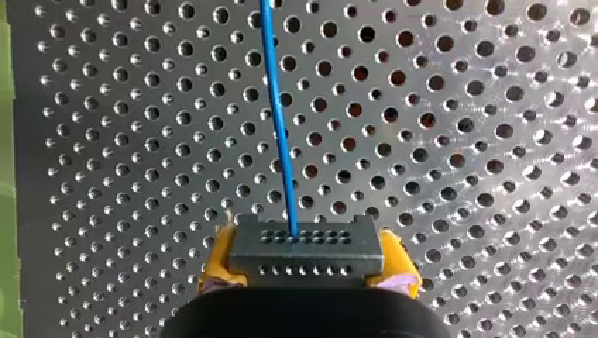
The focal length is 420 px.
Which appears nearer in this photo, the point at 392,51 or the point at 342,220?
the point at 392,51

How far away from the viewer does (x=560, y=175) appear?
231 millimetres

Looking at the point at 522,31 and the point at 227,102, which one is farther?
the point at 227,102

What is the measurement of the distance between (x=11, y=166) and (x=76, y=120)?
63 mm

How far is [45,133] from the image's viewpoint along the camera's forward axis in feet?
0.902

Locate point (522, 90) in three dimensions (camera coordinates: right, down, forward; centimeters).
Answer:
(11.5, -4.7, 22.2)

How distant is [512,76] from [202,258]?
21.5cm

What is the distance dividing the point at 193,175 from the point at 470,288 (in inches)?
7.24

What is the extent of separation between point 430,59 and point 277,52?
0.271 ft

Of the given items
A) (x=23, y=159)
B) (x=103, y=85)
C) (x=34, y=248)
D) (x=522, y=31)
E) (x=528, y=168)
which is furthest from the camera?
(x=34, y=248)

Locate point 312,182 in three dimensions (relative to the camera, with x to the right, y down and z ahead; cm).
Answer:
(0.7, 0.1, 25.5)

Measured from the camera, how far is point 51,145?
0.914ft

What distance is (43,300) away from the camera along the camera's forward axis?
320 mm

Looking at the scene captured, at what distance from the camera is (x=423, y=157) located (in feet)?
0.797

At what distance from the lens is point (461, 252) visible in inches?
9.99

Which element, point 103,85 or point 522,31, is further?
point 103,85

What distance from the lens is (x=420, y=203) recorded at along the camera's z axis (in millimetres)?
249

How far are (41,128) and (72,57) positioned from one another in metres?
0.054

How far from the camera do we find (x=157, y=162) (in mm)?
268

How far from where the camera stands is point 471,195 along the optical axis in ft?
0.795

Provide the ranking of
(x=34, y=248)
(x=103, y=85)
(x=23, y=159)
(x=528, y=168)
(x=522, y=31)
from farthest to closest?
(x=34, y=248) → (x=23, y=159) → (x=103, y=85) → (x=528, y=168) → (x=522, y=31)

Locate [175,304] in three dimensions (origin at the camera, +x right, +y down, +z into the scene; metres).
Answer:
(-0.088, 0.088, 0.300)

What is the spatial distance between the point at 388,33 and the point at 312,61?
0.140ft
